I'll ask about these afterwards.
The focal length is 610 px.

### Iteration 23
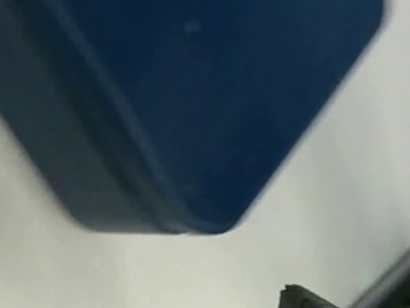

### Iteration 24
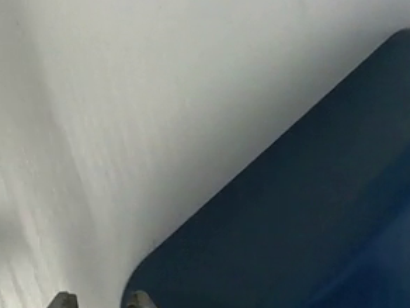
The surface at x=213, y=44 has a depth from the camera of twenty-one centimetres.
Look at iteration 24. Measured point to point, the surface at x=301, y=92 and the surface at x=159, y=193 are seven centimetres apart.
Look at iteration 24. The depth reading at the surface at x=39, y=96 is seventeen centimetres.
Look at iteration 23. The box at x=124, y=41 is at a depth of twenty centimetres.
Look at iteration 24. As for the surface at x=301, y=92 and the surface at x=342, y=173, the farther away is the surface at x=301, y=92.
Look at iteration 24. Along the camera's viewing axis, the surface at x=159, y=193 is twenty centimetres out.
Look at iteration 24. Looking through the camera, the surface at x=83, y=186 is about eighteen centimetres away.
